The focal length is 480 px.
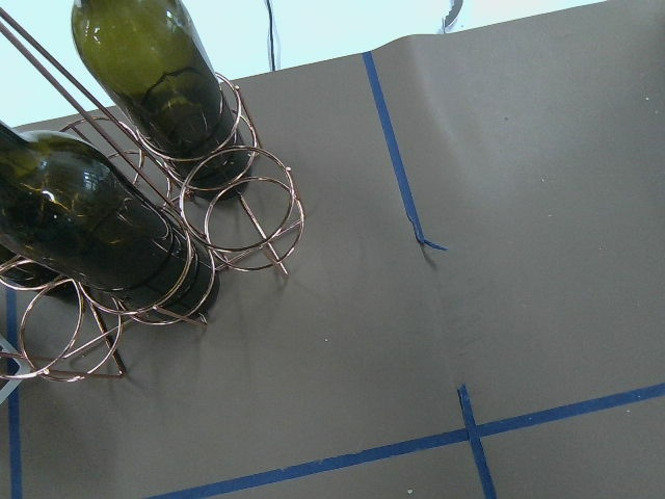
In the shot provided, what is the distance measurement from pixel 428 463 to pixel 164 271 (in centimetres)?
26.7

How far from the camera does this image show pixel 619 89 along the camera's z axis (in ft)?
1.631

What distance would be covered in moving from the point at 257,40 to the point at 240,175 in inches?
10.03

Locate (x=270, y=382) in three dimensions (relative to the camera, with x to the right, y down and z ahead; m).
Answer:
(-0.056, 0.116, 0.434)

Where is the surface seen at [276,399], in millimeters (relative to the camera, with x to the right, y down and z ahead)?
(-50, 131, 430)

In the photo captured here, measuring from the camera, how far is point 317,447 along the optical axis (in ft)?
1.367

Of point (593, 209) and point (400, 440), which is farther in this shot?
point (593, 209)

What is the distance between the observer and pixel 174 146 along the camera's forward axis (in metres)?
0.368

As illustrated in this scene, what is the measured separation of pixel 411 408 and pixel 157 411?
22.6 centimetres

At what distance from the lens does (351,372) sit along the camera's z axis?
433 mm

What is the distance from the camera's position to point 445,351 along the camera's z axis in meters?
0.433

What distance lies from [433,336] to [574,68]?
323mm

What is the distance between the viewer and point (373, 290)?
1.484 ft

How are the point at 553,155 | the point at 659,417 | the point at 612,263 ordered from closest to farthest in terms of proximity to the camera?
the point at 659,417, the point at 612,263, the point at 553,155

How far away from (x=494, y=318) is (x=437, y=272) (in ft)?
0.212

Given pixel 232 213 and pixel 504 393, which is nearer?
pixel 504 393

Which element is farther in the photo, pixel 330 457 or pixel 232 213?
pixel 232 213

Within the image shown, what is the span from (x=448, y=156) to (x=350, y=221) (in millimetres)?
120

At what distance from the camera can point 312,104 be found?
51.3 cm

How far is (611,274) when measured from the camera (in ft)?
1.460

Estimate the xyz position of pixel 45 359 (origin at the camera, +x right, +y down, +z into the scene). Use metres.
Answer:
(-0.266, 0.099, 0.445)

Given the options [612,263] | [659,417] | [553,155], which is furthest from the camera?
[553,155]

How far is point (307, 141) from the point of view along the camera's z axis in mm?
500
